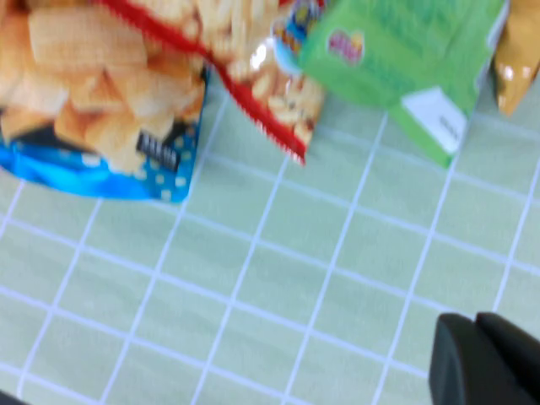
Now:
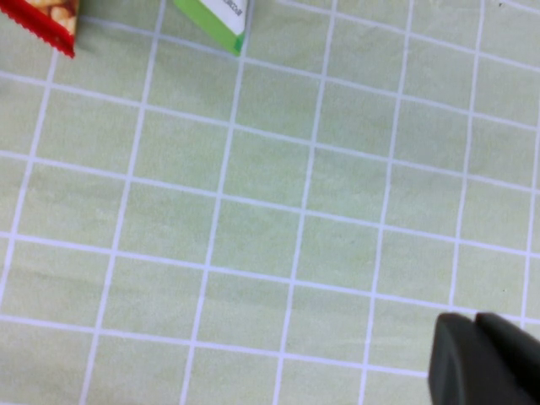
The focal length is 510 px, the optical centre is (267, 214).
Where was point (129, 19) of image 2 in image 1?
[353, 130]
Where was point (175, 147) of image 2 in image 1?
[376, 248]
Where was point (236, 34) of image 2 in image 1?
[449, 152]
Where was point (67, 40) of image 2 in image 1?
[300, 148]
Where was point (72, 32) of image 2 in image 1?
[306, 142]
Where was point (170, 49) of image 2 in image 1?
[385, 159]
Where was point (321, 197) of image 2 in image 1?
[513, 317]
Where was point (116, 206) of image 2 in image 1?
[317, 293]
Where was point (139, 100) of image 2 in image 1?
[351, 202]
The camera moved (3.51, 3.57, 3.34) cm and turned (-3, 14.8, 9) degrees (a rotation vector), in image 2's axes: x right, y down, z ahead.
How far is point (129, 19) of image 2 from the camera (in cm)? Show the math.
In image 1: (353, 130)
Lens distortion: small
Without the rotation = (353, 130) rotated by (3, -14.8, -9) degrees = (205, 101)
Disparity in y = 101 − 19 = 82 px
Pixels from centre = 101 − 214 = -113 px
Depth = (focal length × move down − pixels from centre × move ahead) ÷ disparity = (510 × 3.57 − (-113) × 3.34) ÷ 82 = (1820.7 − (-377.42)) ÷ 82 = 2198.12 ÷ 82 = 26.8 cm
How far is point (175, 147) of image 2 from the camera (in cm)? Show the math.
In image 1: (376, 248)
Lens distortion: small
Without the rotation = (376, 248) rotated by (3, -14.8, -9) degrees = (245, 214)
Disparity in x = 245 − 175 = 70 px
Pixels from centre = 245 − 267 = -22 px
Depth = (focal length × move right − pixels from centre × move ahead) ÷ disparity = (510 × 3.51 − (-22) × 3.34) ÷ 70 = (1790.1 − (-73.48)) ÷ 70 = 1863.58 ÷ 70 = 26.6 cm
